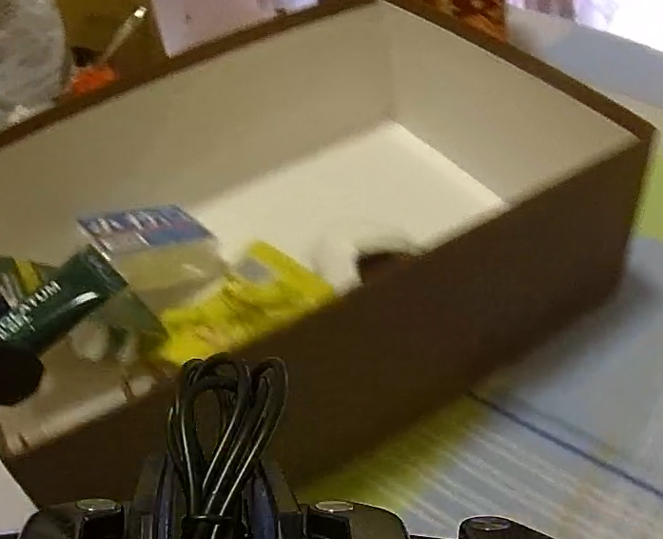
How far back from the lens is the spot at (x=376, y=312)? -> 0.288 meters
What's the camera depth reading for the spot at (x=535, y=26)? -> 0.678 meters
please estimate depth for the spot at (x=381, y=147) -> 0.545 meters
